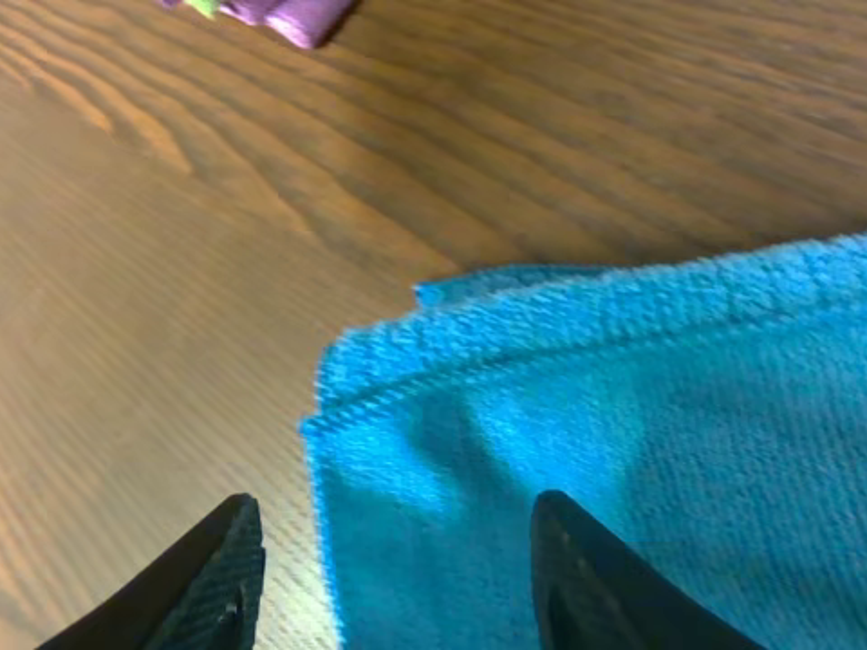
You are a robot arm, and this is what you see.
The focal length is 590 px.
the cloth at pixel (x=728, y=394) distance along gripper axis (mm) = 20
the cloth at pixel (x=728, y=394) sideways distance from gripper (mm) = right 62
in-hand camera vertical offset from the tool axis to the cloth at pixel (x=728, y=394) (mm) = up 15
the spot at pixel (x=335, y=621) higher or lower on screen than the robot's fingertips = lower
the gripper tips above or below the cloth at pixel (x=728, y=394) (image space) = below
